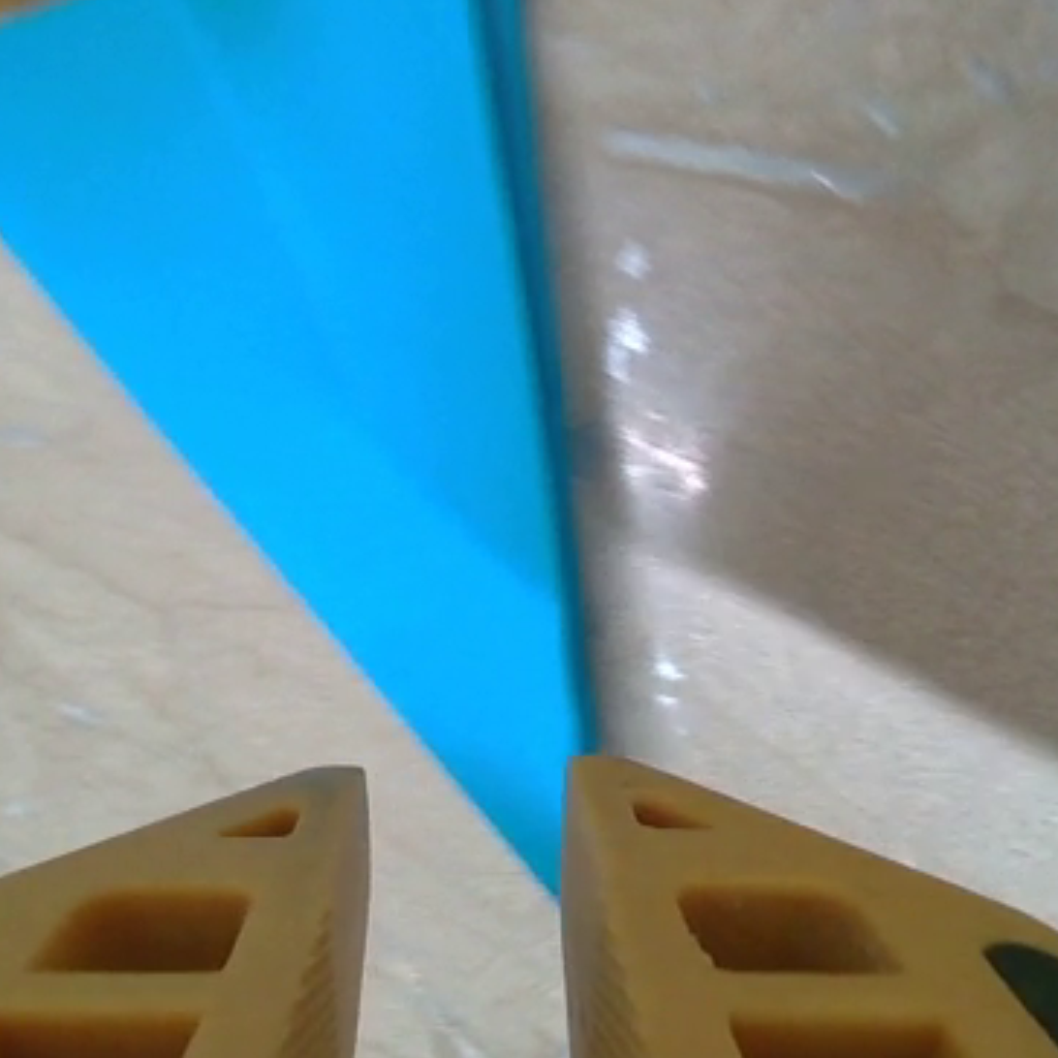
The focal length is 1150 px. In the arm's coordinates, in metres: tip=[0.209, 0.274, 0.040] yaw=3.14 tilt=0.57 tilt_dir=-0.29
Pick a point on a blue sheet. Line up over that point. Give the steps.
Blue sheet: pixel (251, 158)
Spot straight below the gripper: (635, 642)
Gap right in the image ≈ -0.048 m
Gap up in the image ≈ 0.048 m
Image right, in the arm's axes = (cos(yaw), sin(yaw)) = (cos(3.14), sin(3.14)) = (-1.000, 0.002)
Image up, in the arm's axes = (-sin(yaw), cos(yaw)) = (-0.002, -1.000)
Move = gap right × image right + gap up × image up = -0.048 × (-1.000, 0.002) + 0.048 × (-0.002, -1.000) = (0.048, -0.048) m
Goal = tip + move = (0.209, 0.274) + (0.048, -0.048) = (0.257, 0.226) m
Distance to move = √(0.048² + (-0.048)²) = 0.068 m
Lined up before moving (within 0.02 m)? 0.068 ≥ 0.02, so no
